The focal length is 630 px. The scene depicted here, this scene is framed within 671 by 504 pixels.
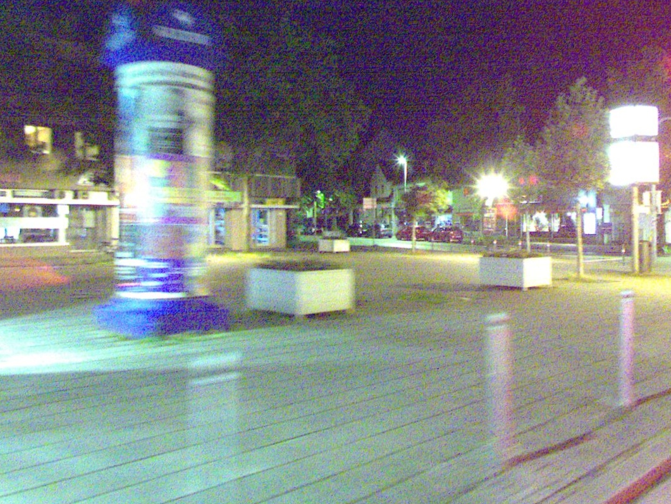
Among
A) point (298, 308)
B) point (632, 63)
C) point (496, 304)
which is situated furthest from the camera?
point (632, 63)

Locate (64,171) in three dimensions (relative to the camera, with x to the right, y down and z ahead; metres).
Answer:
(-11.23, -3.21, 25.03)

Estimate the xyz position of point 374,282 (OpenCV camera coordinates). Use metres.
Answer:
(0.92, 0.71, 15.77)

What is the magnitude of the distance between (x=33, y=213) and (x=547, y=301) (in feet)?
83.0

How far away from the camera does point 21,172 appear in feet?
90.4

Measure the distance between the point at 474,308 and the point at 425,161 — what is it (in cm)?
6372

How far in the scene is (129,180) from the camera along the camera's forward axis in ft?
25.9

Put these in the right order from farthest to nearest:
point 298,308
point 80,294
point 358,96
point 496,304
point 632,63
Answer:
point 632,63 > point 358,96 > point 80,294 > point 496,304 > point 298,308

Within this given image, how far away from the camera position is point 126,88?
789 centimetres

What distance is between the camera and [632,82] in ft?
130

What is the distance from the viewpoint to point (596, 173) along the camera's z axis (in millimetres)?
17071

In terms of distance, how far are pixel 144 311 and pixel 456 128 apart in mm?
48707

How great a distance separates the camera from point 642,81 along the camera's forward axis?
41473mm

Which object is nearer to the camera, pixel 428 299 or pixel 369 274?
pixel 428 299

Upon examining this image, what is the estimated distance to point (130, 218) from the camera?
789 centimetres

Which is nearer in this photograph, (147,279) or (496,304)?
(147,279)

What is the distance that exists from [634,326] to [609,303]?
2481 mm

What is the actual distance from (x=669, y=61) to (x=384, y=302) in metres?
36.0

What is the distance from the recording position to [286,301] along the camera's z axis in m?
9.73

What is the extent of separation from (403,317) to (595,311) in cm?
337

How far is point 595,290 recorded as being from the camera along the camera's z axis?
14.2 m

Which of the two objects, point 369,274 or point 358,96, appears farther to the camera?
point 358,96

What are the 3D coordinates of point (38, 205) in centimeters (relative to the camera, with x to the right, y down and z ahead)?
(-1441, -216, 2931)
